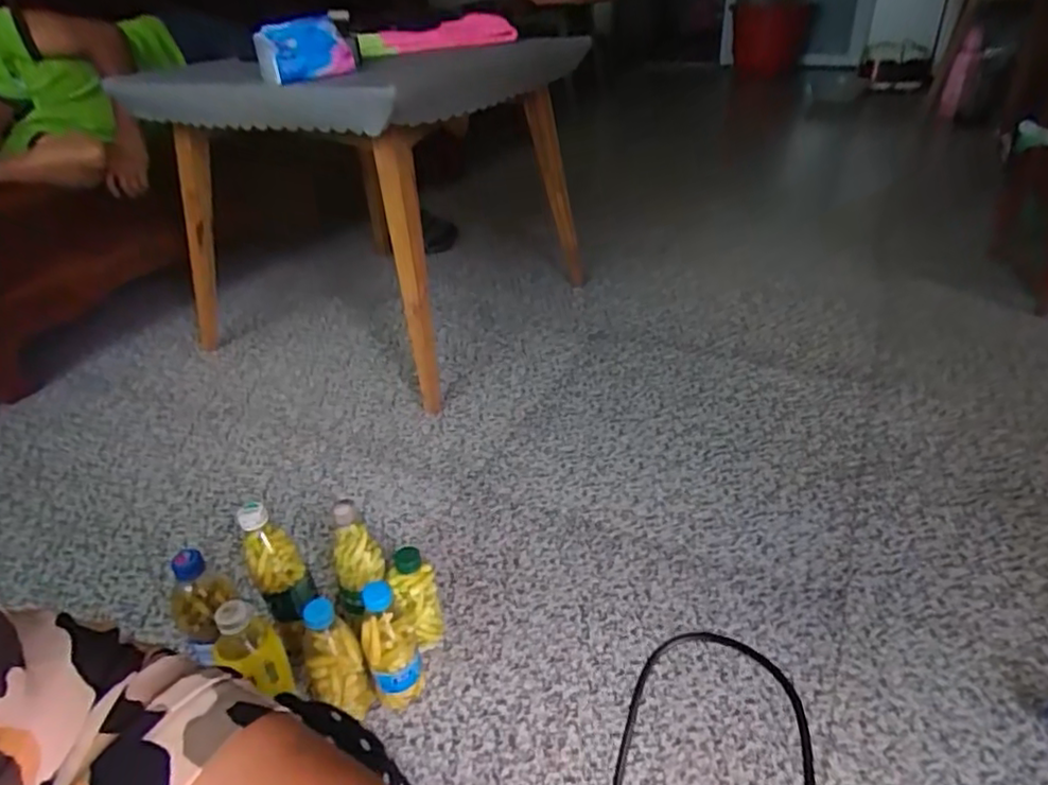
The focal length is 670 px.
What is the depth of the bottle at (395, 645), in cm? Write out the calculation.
Endpoints: (365, 583), (408, 703)
Actual span ≈ 14.7 cm
Span in the image = √((408 − 365)² + (703 − 583)²) = 127 px
Distance = focal length × actual span / span in the image = 670 × 14.7 / 127 = 77.6 cm
